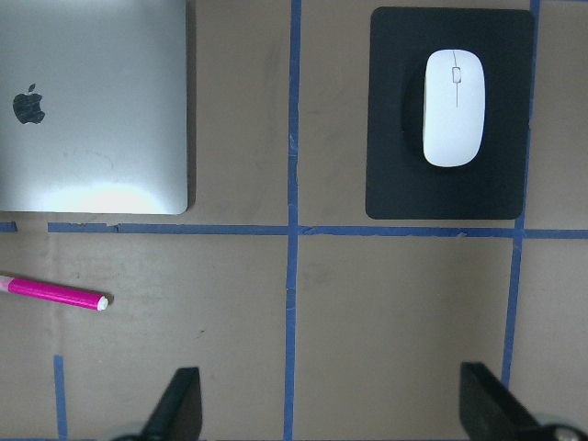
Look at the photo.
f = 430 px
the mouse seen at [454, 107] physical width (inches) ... 2.3
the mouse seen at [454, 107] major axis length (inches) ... 4.3
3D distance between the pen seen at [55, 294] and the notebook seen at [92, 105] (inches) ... 7.7
